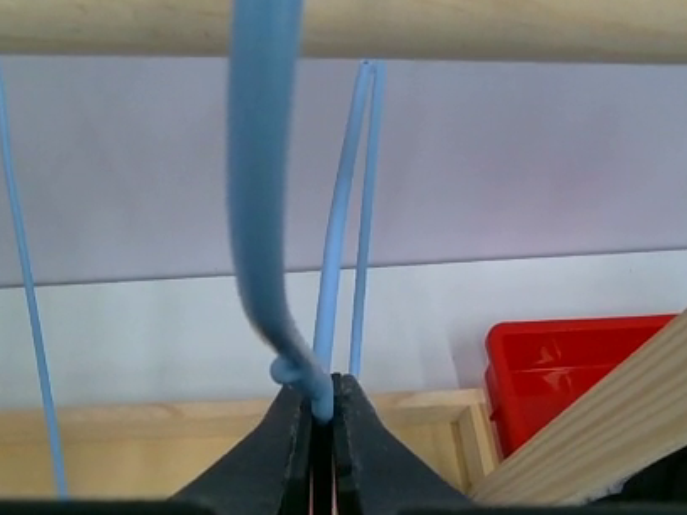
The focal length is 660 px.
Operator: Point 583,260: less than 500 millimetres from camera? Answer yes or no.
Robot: No
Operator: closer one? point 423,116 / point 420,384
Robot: point 423,116
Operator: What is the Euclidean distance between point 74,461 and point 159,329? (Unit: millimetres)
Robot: 157
